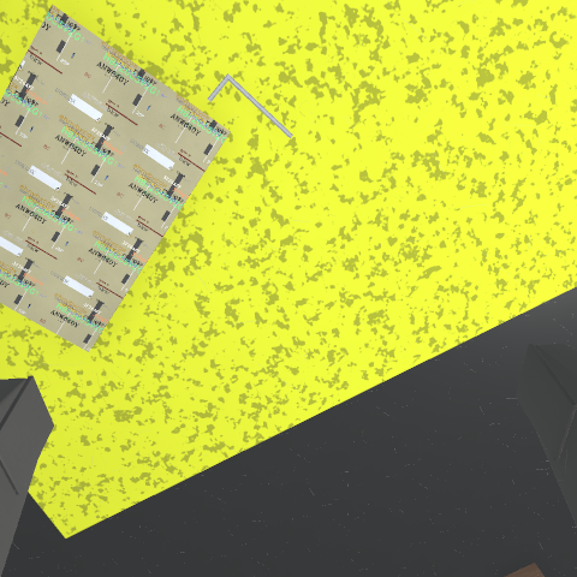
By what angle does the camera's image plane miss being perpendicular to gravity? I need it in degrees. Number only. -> 16
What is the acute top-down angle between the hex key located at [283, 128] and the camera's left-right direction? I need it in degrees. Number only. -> 42
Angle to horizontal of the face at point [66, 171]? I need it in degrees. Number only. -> 0
